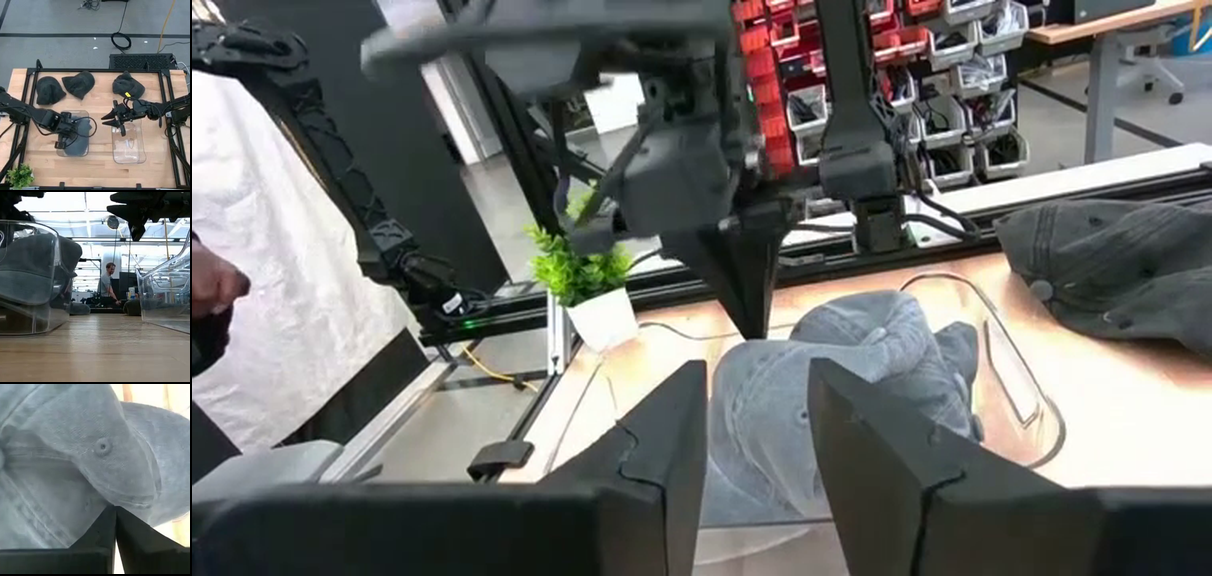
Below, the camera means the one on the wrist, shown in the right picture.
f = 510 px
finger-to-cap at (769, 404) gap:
12.0 cm
